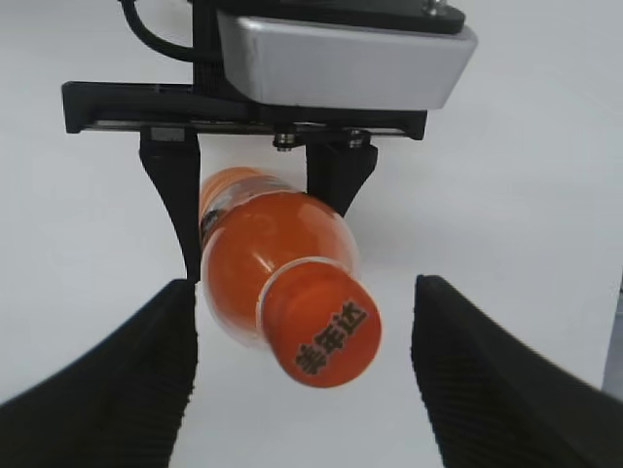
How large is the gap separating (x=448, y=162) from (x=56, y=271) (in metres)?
0.304

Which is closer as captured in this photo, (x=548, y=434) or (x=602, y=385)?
(x=548, y=434)

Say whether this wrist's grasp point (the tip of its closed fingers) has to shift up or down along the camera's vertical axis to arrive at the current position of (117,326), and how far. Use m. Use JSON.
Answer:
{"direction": "down", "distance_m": 0.054}

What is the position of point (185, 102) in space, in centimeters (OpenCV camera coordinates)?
(-5.3, -4.7, 19.8)

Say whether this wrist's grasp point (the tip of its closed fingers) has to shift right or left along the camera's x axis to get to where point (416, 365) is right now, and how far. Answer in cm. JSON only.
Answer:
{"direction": "right", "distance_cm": 2.7}

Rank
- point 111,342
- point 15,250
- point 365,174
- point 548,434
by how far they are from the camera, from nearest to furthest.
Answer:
1. point 548,434
2. point 111,342
3. point 365,174
4. point 15,250

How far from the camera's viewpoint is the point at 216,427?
0.371 metres

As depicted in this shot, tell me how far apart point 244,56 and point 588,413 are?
0.111 metres

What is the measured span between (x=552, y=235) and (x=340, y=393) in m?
0.229

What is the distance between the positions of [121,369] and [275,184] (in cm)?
13.5

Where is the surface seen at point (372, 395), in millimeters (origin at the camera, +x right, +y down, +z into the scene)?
(49, 149, 400)

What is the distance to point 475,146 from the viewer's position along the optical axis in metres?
0.395

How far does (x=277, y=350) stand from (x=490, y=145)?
328 millimetres

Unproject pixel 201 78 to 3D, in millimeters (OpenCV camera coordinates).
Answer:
(-45, -55, 194)

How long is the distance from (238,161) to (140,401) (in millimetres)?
279

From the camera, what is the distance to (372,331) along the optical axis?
0.423 feet

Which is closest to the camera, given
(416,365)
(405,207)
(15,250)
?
(416,365)

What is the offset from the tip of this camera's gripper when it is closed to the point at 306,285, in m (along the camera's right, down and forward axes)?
(-0.001, -0.007, 0.005)

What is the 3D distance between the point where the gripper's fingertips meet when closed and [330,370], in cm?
1.8

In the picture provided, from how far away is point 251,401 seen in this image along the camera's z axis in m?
0.376

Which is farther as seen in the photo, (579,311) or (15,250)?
(579,311)

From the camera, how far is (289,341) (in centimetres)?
12.3

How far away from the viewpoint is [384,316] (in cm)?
39.4

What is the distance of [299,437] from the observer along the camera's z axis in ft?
1.274

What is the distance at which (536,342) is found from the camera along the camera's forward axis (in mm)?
432

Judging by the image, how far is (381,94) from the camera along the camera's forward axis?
0.476ft

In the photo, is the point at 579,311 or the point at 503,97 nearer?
the point at 503,97
